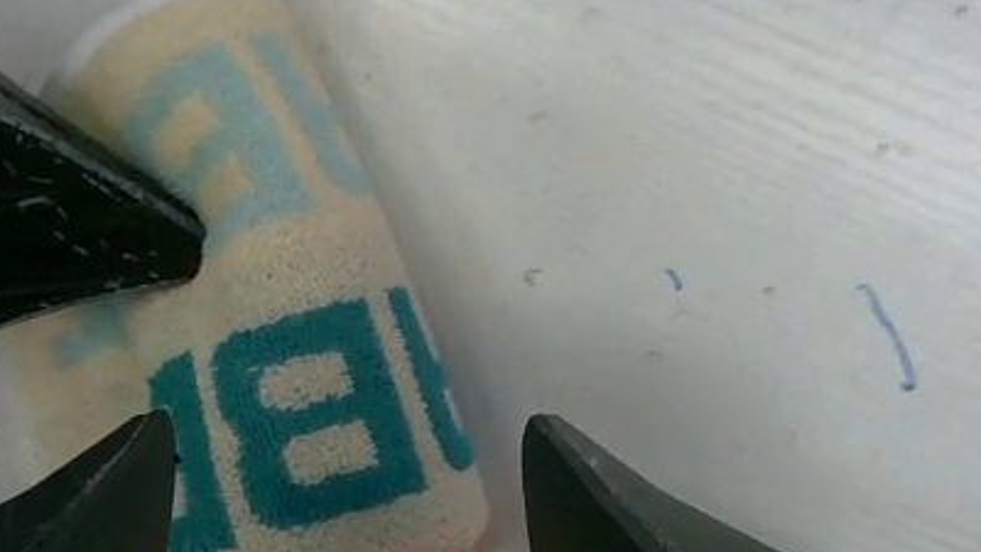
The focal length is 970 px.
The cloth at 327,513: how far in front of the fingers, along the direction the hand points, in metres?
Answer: 0.011 metres
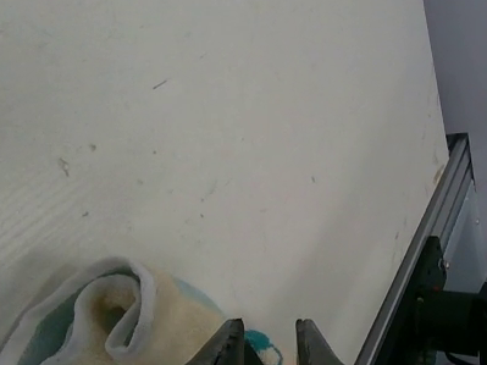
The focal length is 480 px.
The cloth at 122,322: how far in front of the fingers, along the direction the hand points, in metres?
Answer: 0.007 metres
